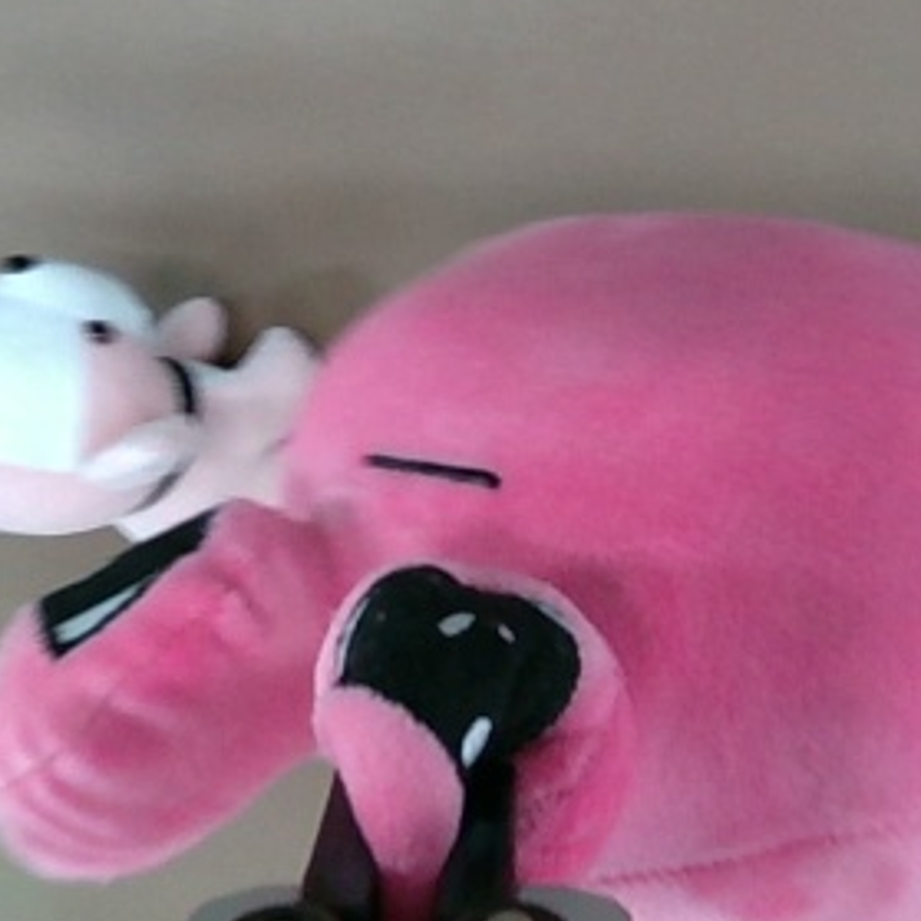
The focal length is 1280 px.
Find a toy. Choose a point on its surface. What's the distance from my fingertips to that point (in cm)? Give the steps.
Where the fingertips would meet: pixel (425, 830), depth: about 16.4 cm
Toy: pixel (64, 410), depth: about 48.8 cm
Ahead = object depth - fingertip depth = 48.8 - 16.4 = 32.4 cm
Right of the fingertips: about -16.0 cm
Down from the fingertips: about -4.2 cm
Distance = sqrt(ahead^2 + right^2 + down^2) = sqrt(32.4^2 + (-16.0)^2 + (-4.2)^2) = 36.4 cm
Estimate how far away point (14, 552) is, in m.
0.744
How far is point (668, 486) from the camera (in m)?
0.194
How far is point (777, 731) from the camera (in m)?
0.176
